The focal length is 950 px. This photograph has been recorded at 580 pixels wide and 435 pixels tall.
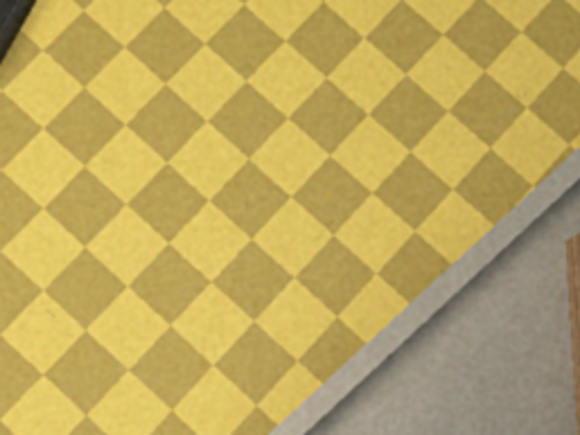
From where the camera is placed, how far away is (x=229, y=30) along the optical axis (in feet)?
0.979

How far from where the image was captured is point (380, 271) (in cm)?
28.3

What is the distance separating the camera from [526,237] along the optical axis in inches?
10.95

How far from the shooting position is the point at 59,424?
284mm

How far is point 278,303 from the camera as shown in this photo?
0.932 ft

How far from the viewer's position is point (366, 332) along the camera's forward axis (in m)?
0.281

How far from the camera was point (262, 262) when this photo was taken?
0.286 metres

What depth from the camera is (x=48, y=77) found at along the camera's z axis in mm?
300
